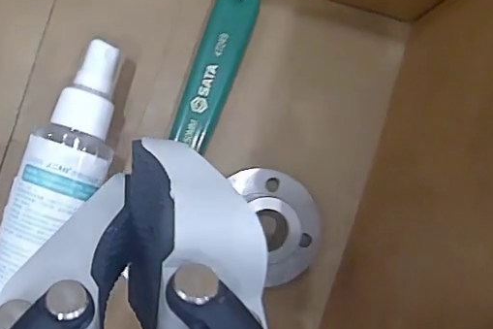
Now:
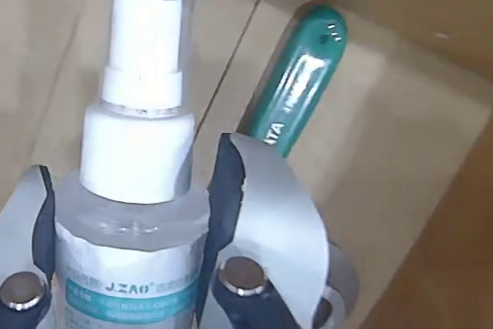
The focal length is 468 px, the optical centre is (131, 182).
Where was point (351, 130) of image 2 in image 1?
[281, 75]
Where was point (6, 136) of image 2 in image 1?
out of view
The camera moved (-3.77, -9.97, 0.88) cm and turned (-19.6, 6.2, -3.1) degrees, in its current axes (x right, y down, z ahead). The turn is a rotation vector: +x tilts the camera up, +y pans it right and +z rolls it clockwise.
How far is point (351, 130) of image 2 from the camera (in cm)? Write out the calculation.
Same point in image 1: (281, 75)
Lens distortion: too large to triangulate
Estimated depth ~ 19.1 cm
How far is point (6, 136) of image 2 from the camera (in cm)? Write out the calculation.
Same point in image 1: out of view, so can't triangulate
Estimated depth ~ 19.5 cm
